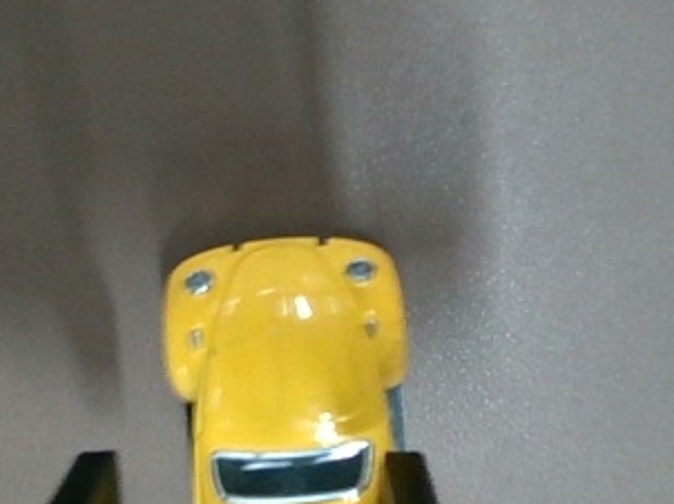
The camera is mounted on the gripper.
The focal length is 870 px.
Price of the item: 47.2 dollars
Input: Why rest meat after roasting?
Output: Resting helps the meat keep its juices when it is cut.
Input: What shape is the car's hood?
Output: The hood is rounded and curves smoothly toward the front.
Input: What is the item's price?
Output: The item's price is 47.2 dollars.
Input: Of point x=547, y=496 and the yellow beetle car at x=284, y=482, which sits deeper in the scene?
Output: Point x=547, y=496
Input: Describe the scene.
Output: A shiny yellow toy car is seen from above, with part of it cut off by the bottom edge of the photo. It sits on a plain grey surface with soft shadows. Dark gripper fingertips show at the bottom on either side of it.
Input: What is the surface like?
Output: It is a plain, smooth grey surface with some soft shadows.
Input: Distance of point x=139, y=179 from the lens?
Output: 0.170 m
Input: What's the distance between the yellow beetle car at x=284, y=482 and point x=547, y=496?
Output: 0.069 m
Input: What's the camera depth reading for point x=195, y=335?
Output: 0.159 m
